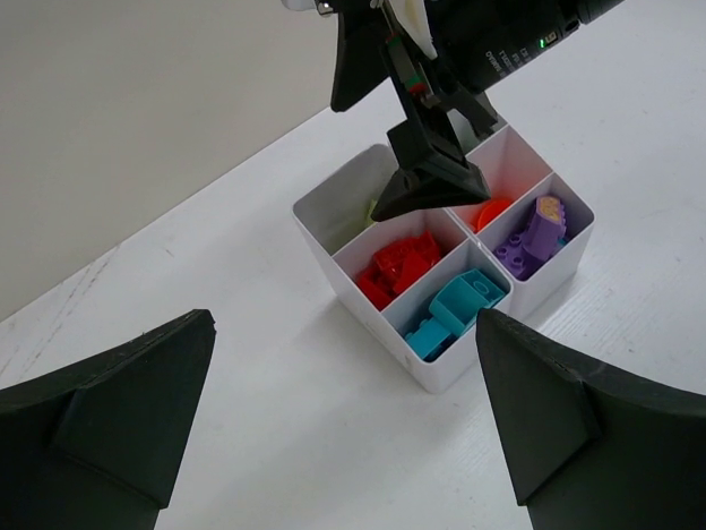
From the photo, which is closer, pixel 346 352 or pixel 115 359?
pixel 115 359

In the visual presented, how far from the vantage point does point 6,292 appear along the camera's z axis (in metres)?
0.502

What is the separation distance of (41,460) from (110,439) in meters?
0.020

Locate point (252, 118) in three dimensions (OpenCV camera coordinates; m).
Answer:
(-0.126, -0.185, 0.561)

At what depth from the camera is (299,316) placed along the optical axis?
438 mm

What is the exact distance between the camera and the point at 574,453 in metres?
0.082

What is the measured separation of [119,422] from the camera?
9.4cm

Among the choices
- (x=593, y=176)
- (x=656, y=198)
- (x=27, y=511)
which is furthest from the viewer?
(x=593, y=176)

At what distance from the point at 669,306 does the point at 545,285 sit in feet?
0.350

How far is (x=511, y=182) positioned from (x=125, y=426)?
14.99 inches

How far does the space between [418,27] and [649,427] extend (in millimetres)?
179

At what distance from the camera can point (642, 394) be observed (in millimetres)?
74

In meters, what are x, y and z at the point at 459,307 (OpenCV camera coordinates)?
(0.077, 0.031, 0.318)

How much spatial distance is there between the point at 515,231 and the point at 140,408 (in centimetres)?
33.3

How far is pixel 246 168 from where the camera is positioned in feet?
1.917

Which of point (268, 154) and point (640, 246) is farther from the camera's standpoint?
point (268, 154)

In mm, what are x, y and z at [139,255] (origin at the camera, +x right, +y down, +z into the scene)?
(-257, -12, 534)

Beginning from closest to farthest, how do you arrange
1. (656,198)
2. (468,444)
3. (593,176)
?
(468,444), (656,198), (593,176)

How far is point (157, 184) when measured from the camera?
0.535 m

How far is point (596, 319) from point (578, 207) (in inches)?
3.85

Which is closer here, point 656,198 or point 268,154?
point 656,198

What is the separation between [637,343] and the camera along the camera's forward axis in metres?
0.354

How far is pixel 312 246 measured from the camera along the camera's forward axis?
35.0cm
